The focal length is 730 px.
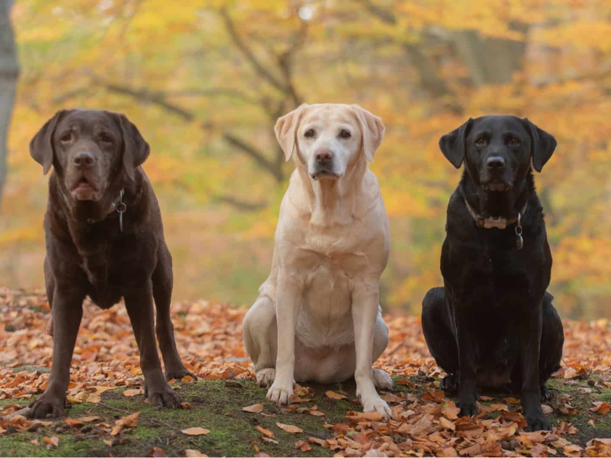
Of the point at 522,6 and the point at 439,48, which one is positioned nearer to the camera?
the point at 522,6

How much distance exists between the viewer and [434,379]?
16.7 ft

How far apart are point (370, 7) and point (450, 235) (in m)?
10.00

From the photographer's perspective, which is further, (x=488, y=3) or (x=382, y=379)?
(x=488, y=3)

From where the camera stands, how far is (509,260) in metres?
4.05

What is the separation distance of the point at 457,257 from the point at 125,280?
1.84m

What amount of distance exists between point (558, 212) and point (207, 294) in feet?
26.3

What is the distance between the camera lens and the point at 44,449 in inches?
130

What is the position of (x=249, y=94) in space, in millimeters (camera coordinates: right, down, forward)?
(-1195, -2905, 15708)

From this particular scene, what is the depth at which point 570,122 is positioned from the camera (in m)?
11.8

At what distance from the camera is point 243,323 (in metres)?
4.65

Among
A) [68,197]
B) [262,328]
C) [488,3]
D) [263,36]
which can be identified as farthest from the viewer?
[263,36]

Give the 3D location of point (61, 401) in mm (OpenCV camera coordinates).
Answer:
(-1241, 875, 3728)

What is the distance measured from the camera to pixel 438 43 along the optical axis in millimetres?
14402

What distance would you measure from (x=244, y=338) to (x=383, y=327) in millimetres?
885

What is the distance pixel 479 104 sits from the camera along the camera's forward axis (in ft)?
40.3

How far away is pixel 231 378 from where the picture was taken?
15.9 feet

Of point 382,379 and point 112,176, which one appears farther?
point 382,379

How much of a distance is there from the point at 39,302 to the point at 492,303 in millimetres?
4989

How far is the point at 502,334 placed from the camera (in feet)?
14.3

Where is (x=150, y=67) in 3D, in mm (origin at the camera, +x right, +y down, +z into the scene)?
(-3128, -3259, 14763)

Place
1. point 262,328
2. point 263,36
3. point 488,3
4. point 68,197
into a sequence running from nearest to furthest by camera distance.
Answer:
point 68,197 → point 262,328 → point 488,3 → point 263,36

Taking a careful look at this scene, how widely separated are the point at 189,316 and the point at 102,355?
191cm
